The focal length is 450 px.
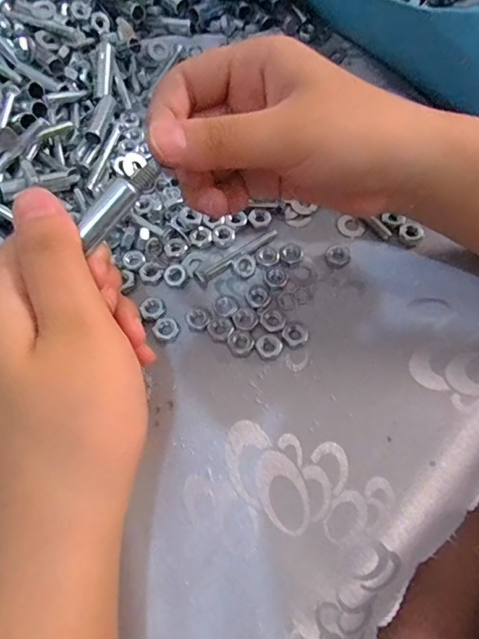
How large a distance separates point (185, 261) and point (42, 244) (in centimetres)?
12.4

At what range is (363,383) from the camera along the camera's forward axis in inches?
9.12

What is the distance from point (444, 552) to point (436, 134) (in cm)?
36.0

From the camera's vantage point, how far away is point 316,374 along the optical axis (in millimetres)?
234

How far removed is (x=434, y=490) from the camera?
21.2 centimetres

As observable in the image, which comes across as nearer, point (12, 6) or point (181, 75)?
point (181, 75)

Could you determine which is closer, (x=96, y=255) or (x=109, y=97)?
(x=96, y=255)

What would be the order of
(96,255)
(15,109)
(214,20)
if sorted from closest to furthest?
(96,255), (15,109), (214,20)

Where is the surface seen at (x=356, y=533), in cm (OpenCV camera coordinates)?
(5.1, 9.4, 20.4)

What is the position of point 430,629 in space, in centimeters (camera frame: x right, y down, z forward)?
(15.6, 25.2, 38.3)

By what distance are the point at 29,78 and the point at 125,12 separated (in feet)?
0.30

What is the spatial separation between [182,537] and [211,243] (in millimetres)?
155

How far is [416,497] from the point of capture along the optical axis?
0.689 feet

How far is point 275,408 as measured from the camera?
227 mm

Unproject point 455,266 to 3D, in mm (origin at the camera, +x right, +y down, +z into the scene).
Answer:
(123, -30, 259)

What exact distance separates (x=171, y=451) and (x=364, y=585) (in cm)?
10.1

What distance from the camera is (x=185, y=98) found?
7.16 inches

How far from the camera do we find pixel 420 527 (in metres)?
0.21

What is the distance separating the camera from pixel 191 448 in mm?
219

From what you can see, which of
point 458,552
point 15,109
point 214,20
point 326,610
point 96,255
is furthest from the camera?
point 458,552

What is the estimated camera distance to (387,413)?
8.84 inches
